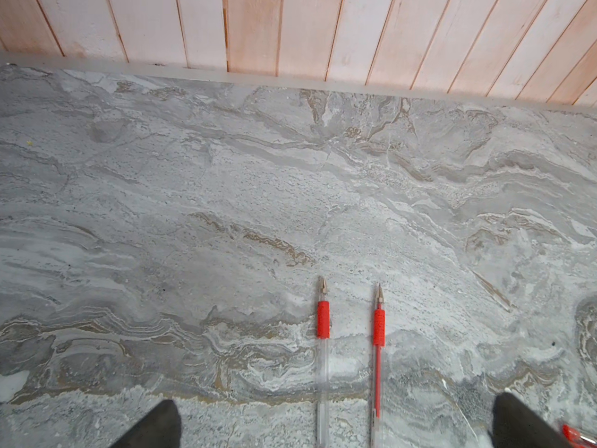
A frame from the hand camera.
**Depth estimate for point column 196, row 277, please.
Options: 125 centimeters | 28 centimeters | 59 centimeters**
28 centimeters

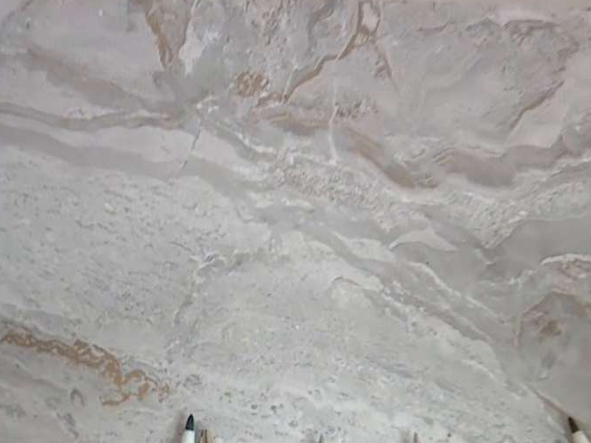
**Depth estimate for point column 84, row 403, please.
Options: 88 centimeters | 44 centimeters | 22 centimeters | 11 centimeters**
22 centimeters

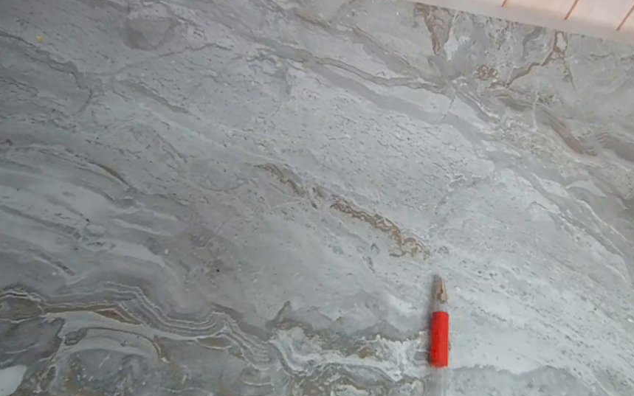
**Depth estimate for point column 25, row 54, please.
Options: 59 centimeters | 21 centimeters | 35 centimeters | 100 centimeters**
35 centimeters

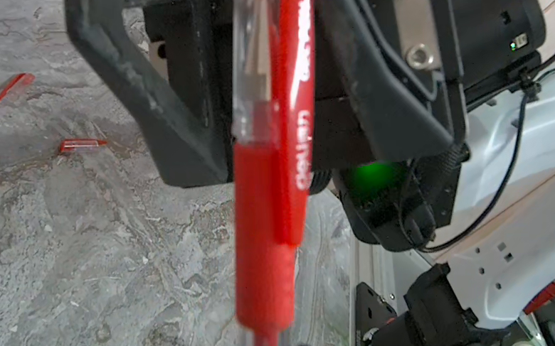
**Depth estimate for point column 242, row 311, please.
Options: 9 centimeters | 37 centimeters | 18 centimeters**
9 centimeters

